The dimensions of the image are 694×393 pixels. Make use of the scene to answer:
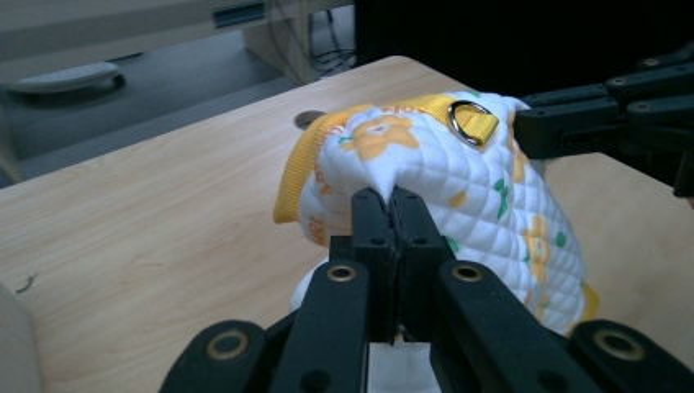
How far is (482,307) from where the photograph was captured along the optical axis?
0.060 metres

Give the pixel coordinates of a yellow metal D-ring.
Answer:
(470, 115)

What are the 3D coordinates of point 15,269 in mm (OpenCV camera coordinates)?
(-277, 61, 295)

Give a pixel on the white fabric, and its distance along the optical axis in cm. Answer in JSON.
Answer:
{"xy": [385, 190], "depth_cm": 10.6}

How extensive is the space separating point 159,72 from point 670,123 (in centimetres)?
192.8

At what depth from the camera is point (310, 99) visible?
1.655ft

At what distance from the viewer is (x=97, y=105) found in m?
1.461

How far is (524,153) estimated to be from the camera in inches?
6.56

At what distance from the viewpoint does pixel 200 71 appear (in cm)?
170.3

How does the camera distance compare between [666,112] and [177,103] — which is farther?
[177,103]

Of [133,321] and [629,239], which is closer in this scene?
[133,321]

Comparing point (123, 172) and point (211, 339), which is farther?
point (123, 172)

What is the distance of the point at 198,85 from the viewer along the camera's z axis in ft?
5.265

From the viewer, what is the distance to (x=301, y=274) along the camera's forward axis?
11.88 inches

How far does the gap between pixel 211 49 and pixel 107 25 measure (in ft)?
2.857

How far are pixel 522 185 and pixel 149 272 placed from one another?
0.289 metres

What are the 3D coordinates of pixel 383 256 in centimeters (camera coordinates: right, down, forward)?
(0.8, 1.3, 7.6)

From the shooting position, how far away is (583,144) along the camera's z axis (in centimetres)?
15.6

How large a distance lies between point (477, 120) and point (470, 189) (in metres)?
0.042
